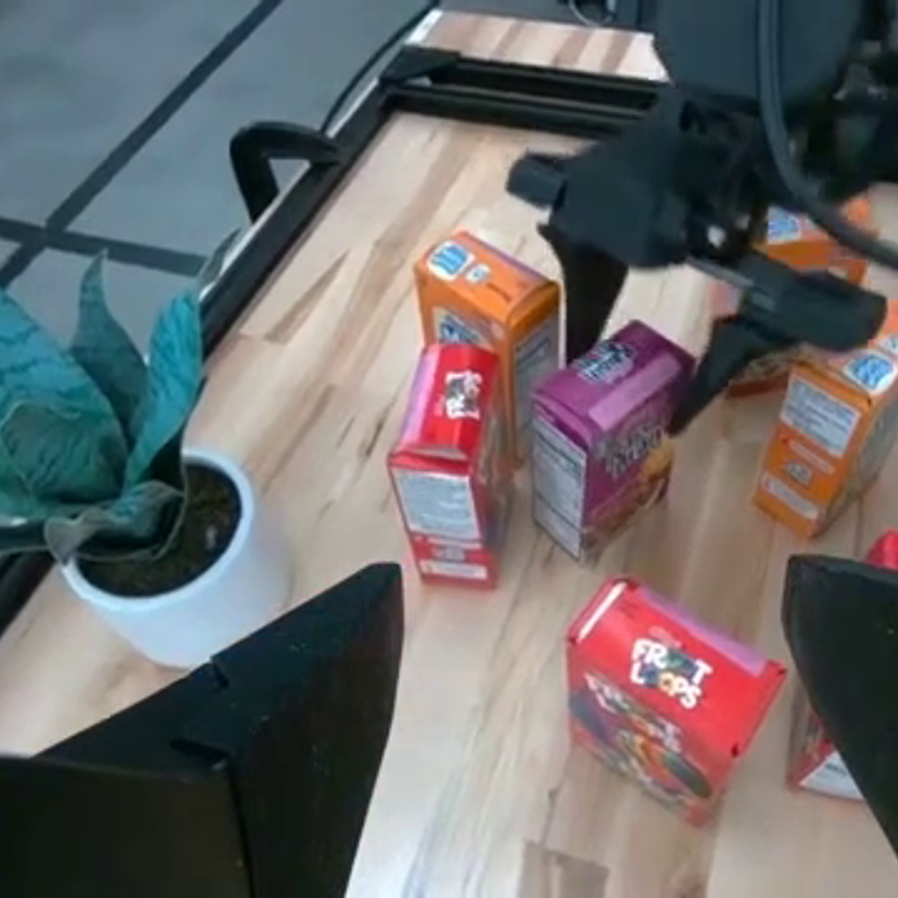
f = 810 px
Suppose the image were accidentally flipped top-to-bottom. On which side of centre would the red cereal box at pixel (672, 687) then be, left or right? right
Suppose a robot must pull the orange box at pixel (854, 387), not push it, so it ends up further off-centre in the image. Which side of the orange box at pixel (854, 387) should the gripper hold, right or left? right
